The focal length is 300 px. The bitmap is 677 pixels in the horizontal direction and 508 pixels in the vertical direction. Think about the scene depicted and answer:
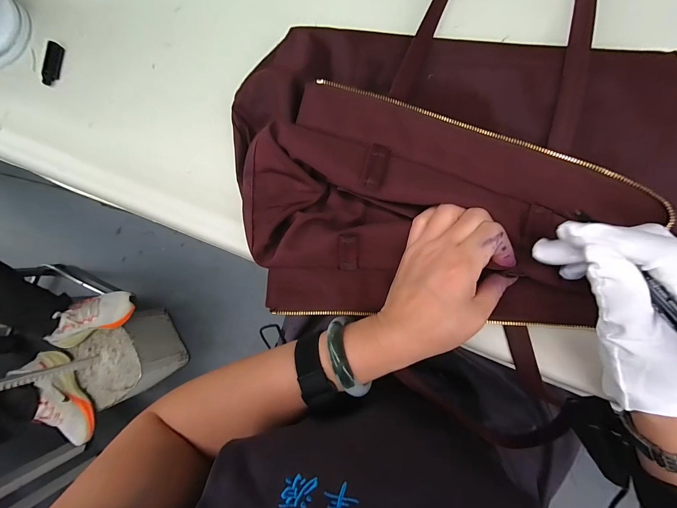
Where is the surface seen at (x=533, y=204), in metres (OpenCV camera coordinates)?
(0.152, -0.039, 0.233)

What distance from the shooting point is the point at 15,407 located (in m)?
0.72

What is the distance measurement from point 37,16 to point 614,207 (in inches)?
24.59

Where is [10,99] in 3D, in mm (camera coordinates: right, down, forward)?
(-386, -182, 351)

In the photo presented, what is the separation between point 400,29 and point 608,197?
0.23 meters

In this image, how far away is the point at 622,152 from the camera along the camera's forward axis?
0.23 meters

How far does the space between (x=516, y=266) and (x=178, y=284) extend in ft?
3.82

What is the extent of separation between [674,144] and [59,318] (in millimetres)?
1147

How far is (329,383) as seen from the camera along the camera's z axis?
0.762ft

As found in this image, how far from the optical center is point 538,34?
0.893 ft

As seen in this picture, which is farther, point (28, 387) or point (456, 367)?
point (28, 387)

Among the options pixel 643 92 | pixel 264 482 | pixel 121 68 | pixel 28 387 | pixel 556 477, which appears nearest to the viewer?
pixel 264 482

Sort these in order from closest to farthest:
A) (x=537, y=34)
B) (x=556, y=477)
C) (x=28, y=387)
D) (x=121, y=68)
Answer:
(x=537, y=34)
(x=121, y=68)
(x=556, y=477)
(x=28, y=387)

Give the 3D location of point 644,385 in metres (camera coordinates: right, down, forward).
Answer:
(0.187, 0.080, 0.183)

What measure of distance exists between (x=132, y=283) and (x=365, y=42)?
1.20 metres

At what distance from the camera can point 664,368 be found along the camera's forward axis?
0.563ft

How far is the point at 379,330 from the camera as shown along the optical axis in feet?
0.77

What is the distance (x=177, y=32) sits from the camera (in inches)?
12.88

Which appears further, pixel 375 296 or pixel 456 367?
pixel 456 367

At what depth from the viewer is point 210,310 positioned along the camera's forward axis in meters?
1.09

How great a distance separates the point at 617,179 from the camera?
0.672ft

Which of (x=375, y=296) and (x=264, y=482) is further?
(x=375, y=296)

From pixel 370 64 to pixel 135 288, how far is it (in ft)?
3.91
